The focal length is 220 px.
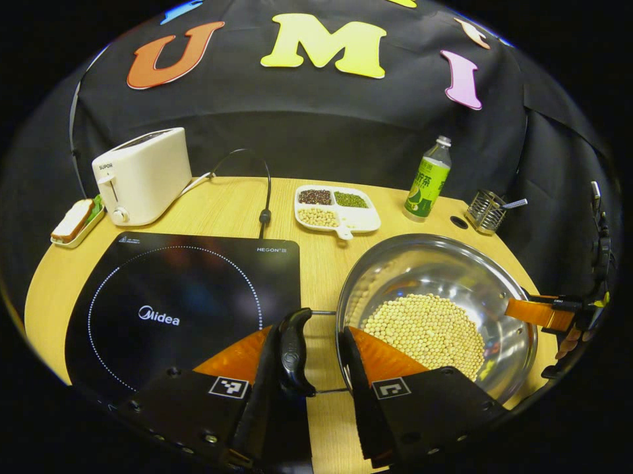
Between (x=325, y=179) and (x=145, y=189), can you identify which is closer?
(x=145, y=189)

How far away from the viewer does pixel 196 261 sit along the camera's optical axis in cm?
20.3

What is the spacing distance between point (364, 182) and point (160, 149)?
552mm

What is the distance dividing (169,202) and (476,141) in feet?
2.93

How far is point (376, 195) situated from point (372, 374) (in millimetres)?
444

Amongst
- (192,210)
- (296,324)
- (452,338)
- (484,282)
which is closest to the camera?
(296,324)

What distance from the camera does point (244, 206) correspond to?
14.70 inches

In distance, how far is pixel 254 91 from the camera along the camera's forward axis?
0.41m

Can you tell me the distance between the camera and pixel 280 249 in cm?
24.4

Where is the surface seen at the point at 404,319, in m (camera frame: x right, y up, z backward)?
(0.101, -0.108, -0.210)

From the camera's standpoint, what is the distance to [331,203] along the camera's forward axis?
1.249 ft

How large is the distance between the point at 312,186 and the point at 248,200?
136mm

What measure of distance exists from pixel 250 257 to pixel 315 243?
111 millimetres

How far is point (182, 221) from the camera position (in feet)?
1.04

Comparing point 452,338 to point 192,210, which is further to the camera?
point 192,210

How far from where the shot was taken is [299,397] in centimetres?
9.0

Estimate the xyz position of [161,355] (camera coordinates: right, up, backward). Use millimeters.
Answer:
(-128, -110, -110)

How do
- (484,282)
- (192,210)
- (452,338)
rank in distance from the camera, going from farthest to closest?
1. (192,210)
2. (484,282)
3. (452,338)

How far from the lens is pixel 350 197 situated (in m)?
0.41

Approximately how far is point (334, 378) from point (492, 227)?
19.82 inches

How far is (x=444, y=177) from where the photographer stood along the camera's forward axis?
330 mm

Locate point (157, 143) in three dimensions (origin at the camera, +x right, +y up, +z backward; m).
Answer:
(-0.277, 0.186, -0.253)

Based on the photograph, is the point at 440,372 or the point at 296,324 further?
the point at 296,324
